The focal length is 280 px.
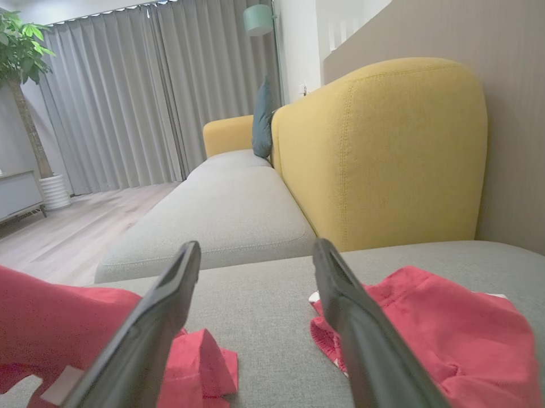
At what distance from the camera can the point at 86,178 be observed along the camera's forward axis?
3768 mm

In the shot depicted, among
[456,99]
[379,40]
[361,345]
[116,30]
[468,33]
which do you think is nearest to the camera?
[361,345]

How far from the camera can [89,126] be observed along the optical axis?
3610 mm

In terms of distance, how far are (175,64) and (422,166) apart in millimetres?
3742

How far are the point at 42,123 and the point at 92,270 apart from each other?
3.12 meters

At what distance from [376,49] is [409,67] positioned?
0.61m

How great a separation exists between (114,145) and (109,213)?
1.56 m

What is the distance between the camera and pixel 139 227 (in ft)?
2.61

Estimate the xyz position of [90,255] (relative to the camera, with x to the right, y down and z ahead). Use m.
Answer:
(-1.097, 0.307, 1.582)

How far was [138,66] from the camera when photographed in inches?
137.56

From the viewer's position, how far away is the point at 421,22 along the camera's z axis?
78.0 cm

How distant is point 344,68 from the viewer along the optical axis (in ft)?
4.68

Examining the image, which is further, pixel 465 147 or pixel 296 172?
pixel 296 172

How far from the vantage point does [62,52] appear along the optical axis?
336.8cm

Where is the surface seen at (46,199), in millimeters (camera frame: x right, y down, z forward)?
(-2526, -55, 2929)

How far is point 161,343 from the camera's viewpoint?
2.73 inches

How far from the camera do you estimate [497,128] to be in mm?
573

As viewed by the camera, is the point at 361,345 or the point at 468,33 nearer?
the point at 361,345

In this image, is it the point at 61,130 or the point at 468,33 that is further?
the point at 61,130

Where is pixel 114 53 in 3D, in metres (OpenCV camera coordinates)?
(-1.958, -1.868, 3.430)

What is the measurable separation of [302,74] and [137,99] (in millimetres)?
2360

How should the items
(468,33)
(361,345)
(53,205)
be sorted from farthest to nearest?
(53,205)
(468,33)
(361,345)

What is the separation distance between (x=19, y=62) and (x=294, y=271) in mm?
3762
